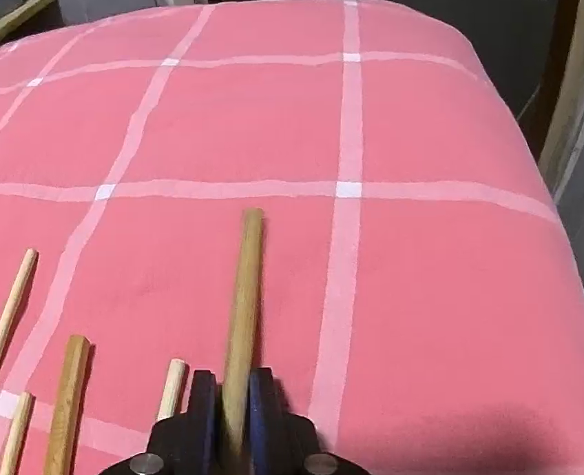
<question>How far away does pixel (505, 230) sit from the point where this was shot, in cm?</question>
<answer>I'd say 14.7 cm.</answer>
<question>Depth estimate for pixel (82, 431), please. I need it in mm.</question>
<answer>It's roughly 111 mm from the lens.</answer>
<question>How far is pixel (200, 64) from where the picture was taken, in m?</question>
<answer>It's roughly 0.233 m from the lens.</answer>
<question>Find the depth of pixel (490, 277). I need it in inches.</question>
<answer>The depth is 5.4 in.</answer>
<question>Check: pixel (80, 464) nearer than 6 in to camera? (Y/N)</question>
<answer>Y</answer>
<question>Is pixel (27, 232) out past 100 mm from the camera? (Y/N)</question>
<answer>Y</answer>
